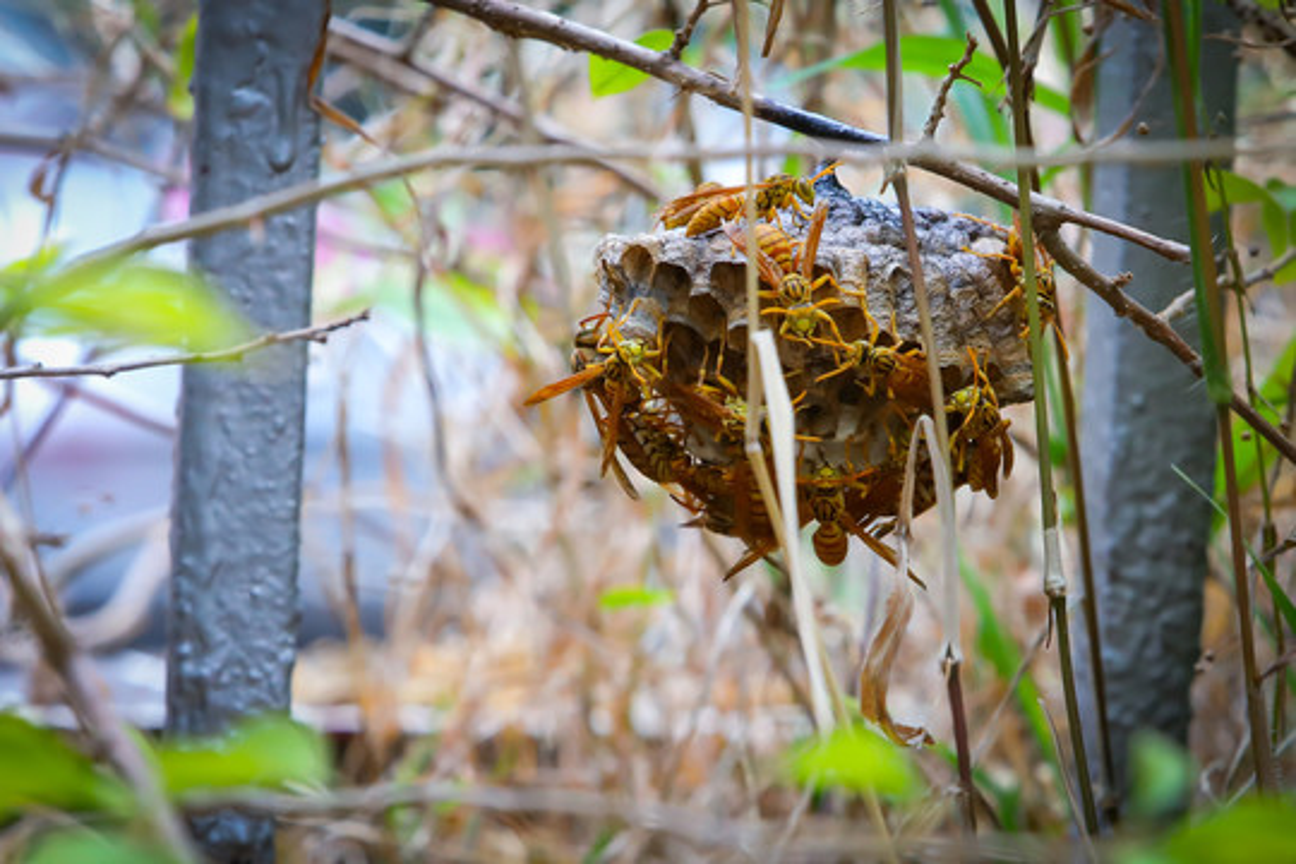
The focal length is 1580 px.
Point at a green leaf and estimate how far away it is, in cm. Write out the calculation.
Position in the image: (932, 66)
Endpoints: (786, 75), (1069, 99)
Size in the image = √((1069 - 786)² + (99 - 75)²) = 284 px
True size ≈ 7.0 cm
Depth = focal length × true size / size in the image = 1580 × 7.0 / 284 = 38.9 cm
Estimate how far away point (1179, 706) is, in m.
0.432
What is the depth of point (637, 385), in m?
0.299
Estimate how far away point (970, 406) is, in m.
0.295
